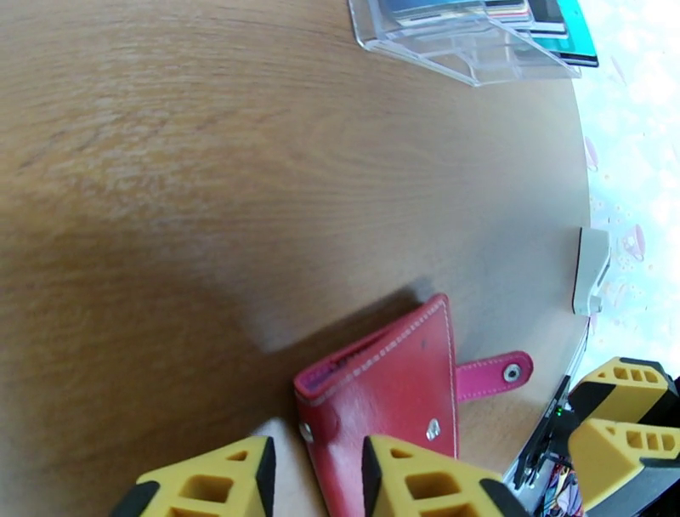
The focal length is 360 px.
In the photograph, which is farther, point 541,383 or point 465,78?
point 541,383

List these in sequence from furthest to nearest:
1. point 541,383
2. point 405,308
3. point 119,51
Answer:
point 541,383 > point 405,308 > point 119,51

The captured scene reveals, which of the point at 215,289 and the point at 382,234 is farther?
the point at 382,234

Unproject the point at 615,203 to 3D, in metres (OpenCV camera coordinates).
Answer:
(0.522, -0.116, 0.461)

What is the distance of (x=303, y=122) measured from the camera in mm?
96

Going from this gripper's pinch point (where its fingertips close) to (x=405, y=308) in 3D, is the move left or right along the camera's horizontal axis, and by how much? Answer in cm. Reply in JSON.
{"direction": "right", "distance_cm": 2.8}

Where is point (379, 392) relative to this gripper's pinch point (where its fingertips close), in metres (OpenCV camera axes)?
(0.014, -0.011, 0.014)

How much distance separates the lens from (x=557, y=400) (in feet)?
1.228

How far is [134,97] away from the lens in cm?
6.6

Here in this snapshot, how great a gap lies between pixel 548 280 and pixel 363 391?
25.1 cm

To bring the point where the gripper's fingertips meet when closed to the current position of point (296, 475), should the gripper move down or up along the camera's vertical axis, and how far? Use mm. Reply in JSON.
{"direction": "down", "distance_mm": 22}

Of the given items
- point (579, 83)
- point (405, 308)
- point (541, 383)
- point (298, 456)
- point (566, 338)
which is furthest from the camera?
point (579, 83)

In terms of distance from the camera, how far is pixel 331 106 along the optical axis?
10.1 cm

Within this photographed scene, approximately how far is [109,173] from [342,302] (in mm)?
77

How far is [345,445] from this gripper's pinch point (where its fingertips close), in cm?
0.9

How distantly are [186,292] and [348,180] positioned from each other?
5.9 centimetres

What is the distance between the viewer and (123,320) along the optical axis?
71mm

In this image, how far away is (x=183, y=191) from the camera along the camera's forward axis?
7.7 centimetres

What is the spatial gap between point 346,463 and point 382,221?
0.080 m

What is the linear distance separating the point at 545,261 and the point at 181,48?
0.958ft

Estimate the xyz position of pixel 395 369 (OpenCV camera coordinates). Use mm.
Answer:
(23, 32, 109)

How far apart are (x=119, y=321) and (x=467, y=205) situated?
0.488ft

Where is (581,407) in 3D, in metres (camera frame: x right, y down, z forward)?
(0.123, 0.066, 0.126)

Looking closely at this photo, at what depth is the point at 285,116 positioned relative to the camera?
0.302 feet

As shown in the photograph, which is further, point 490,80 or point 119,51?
point 490,80

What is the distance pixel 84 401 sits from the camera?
0.211 feet

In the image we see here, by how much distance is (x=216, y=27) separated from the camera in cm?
7.5
